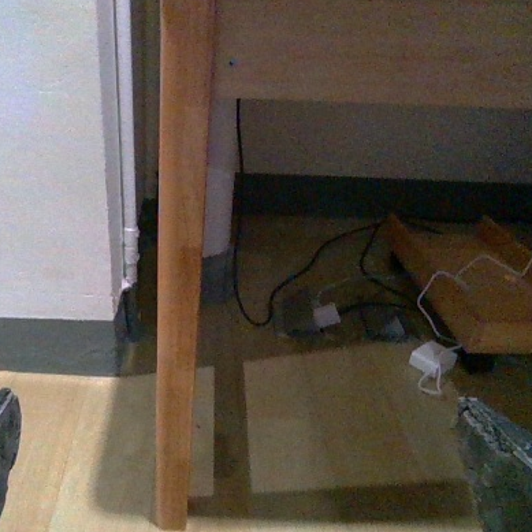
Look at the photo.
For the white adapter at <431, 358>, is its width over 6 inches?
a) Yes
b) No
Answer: b)
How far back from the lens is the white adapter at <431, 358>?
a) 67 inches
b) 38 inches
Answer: b)
